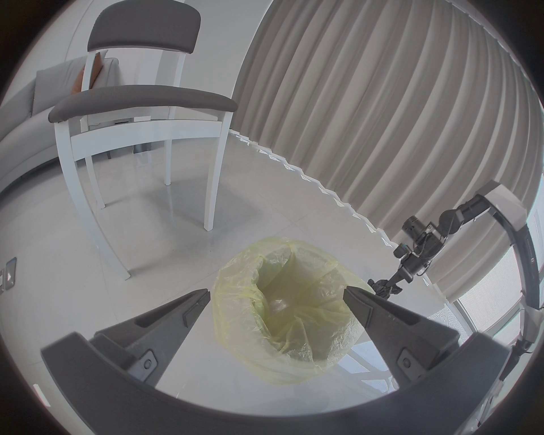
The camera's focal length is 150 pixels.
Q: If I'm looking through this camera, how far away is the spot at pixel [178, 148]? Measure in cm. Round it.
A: 99 cm
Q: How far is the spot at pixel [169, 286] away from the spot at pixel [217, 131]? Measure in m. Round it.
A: 0.45 m
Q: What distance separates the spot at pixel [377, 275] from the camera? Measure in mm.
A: 701 mm
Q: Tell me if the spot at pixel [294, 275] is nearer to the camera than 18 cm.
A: No
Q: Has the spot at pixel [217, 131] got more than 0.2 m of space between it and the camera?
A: Yes
